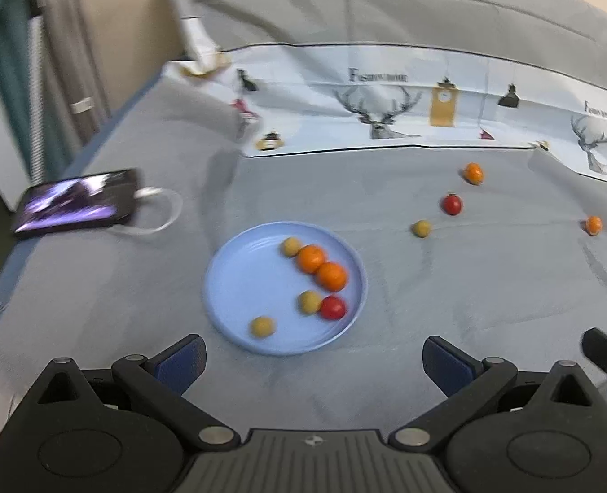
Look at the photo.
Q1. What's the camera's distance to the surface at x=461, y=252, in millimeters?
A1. 462

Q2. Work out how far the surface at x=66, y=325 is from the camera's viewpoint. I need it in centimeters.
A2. 22.6

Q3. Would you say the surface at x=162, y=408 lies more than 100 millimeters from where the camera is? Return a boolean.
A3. false

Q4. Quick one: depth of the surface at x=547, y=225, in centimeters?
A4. 49.2

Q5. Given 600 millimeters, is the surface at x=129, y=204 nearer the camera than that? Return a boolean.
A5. true

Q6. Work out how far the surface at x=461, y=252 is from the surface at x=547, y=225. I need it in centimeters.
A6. 21.8

